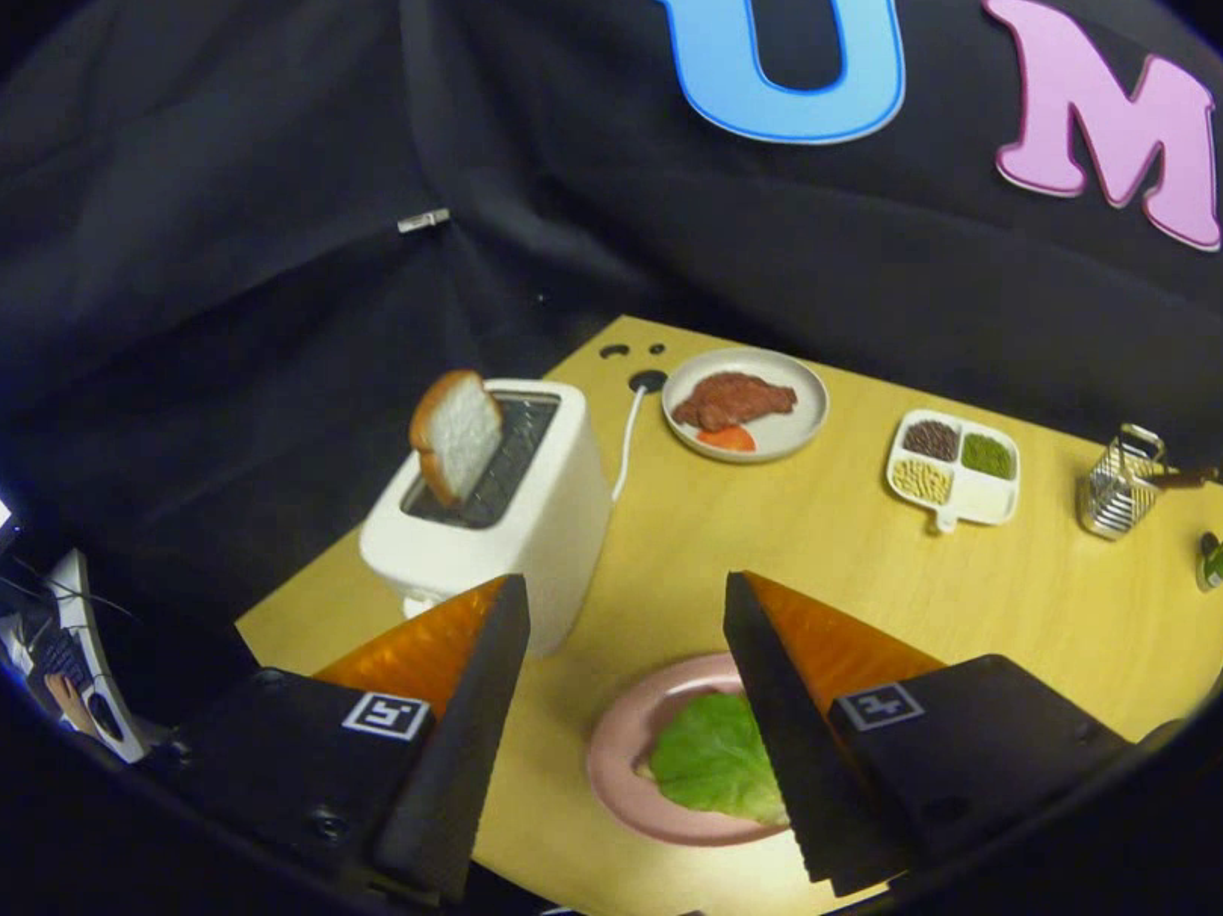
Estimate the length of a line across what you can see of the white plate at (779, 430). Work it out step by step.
True size: about 20.4 cm
Edge pixels: (662, 405), (827, 405)
Apparent size = 827 - 662 = 165 px
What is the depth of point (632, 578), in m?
0.424
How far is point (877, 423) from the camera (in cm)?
54.9
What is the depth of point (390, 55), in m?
0.614
